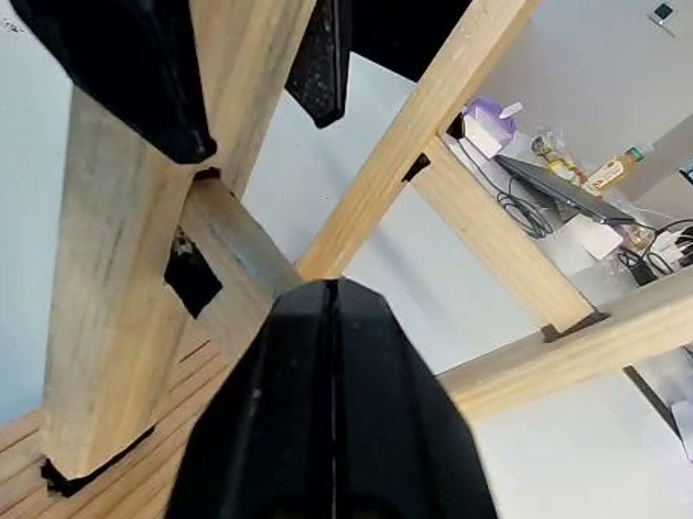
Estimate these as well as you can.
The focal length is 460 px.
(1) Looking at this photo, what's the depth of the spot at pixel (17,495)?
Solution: Roughly 14.8 centimetres.
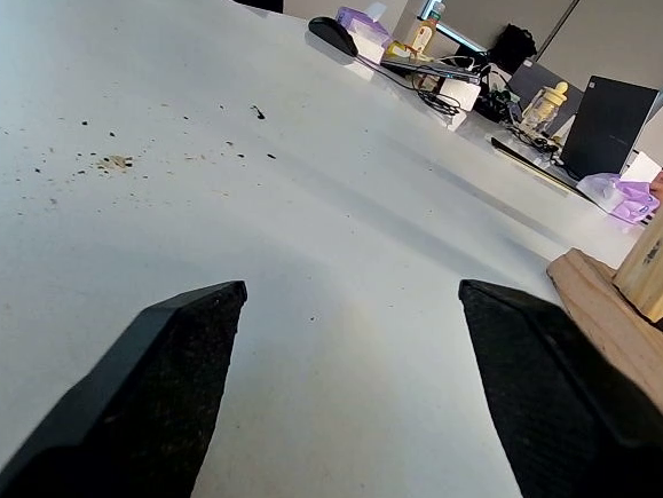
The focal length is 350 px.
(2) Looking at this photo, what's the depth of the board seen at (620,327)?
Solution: Roughly 20.8 centimetres.
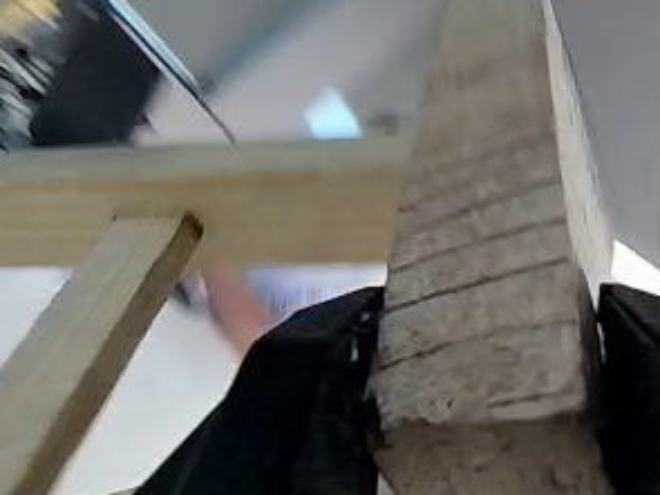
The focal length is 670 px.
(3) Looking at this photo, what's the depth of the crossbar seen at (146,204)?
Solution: Roughly 20.2 centimetres.
